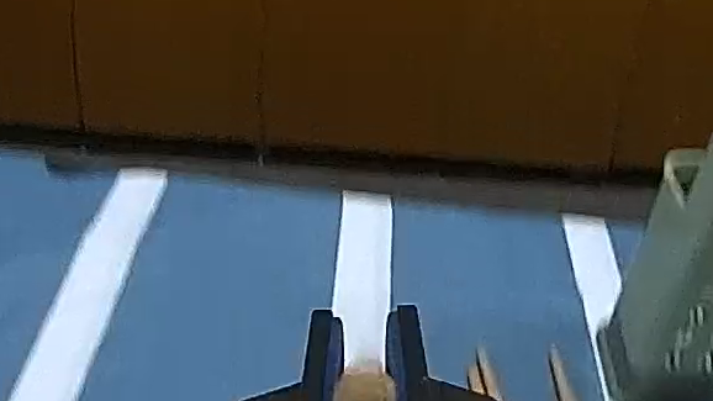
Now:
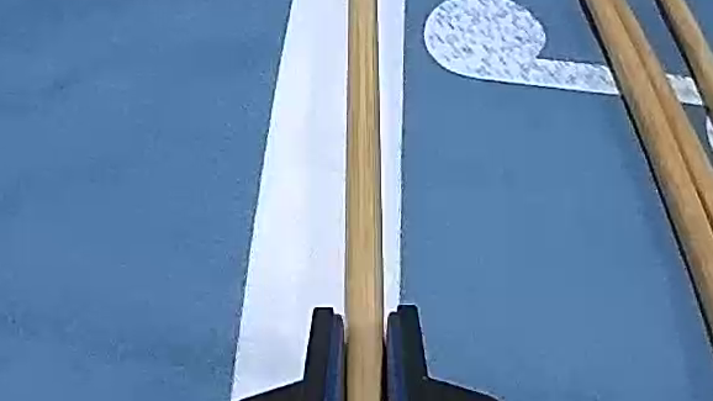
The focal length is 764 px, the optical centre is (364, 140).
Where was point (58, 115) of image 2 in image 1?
out of view
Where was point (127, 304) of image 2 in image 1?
out of view
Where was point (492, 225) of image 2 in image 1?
out of view
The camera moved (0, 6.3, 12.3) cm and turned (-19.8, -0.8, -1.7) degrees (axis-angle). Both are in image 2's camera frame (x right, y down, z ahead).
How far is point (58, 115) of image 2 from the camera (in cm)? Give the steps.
Same point in image 1: out of view, so can't triangulate
Depth ~ 15.5 cm
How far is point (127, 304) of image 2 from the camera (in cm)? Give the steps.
Same point in image 1: out of view, so can't triangulate
Depth ~ 13.1 cm
